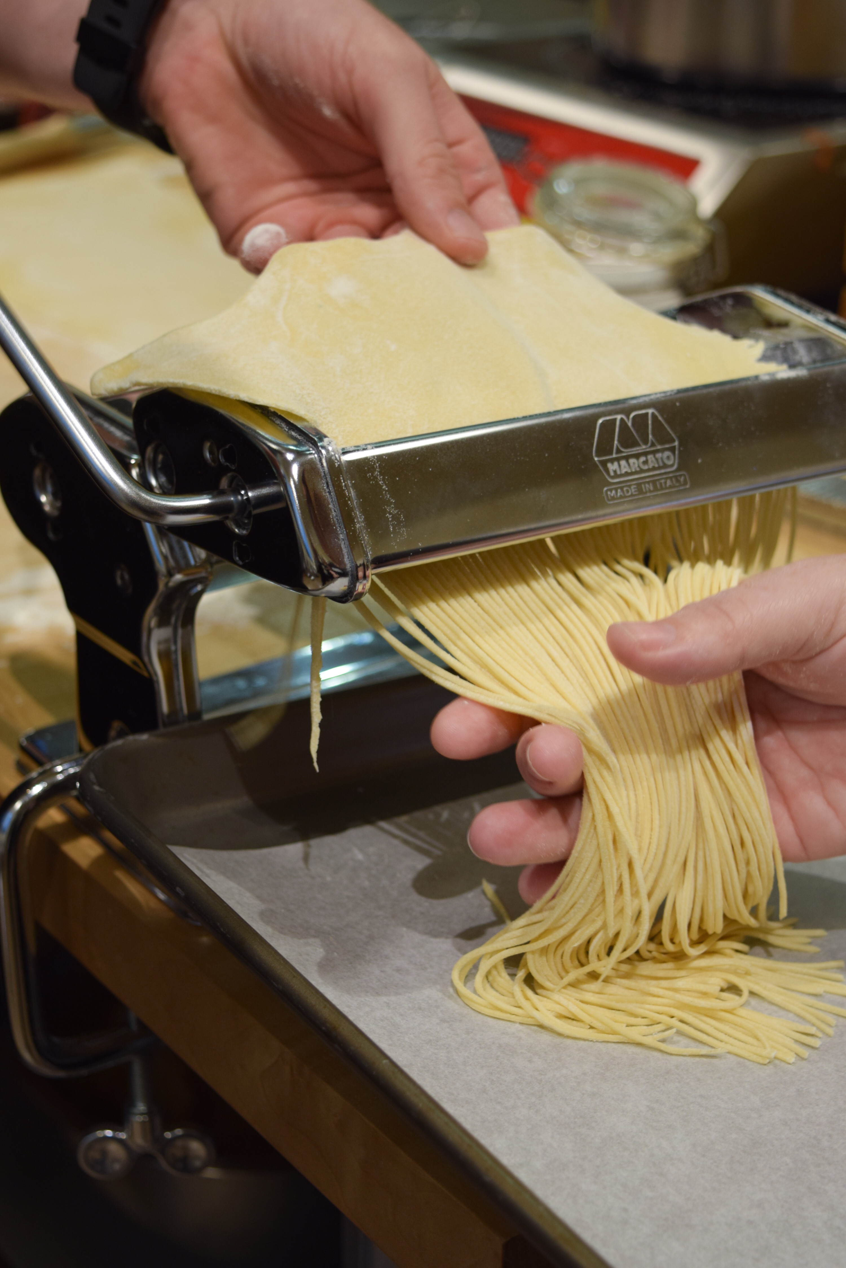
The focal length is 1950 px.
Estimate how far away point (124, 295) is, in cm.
92.2
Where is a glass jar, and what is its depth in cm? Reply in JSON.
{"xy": [632, 228], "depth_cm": 86.3}
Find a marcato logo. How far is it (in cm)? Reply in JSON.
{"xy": [634, 445], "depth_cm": 48.8}
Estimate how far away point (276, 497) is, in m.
0.45
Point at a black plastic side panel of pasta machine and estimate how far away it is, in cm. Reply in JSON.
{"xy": [206, 471], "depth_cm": 46.9}
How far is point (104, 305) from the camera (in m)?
0.91
